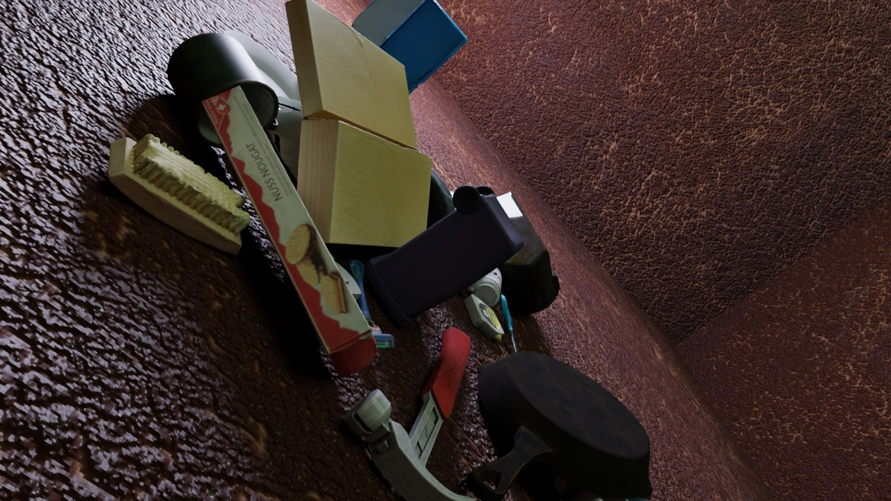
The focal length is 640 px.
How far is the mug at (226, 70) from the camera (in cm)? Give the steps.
Opposite edges: (205, 33), (266, 129)
True size ≈ 11.5 cm
Size in the image = √((266 - 205)² + (129 - 33)²) = 114 px
Distance = focal length · true size / size in the image = 640 · 11.5 / 114 = 64.6 cm
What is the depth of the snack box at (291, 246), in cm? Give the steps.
Opposite edges: (221, 92), (362, 368)
True size ≈ 26.9 cm
Size in the image = √((362 - 221)² + (368 - 92)²) = 310 px
Distance = focal length · true size / size in the image = 640 · 26.9 / 310 = 55.5 cm
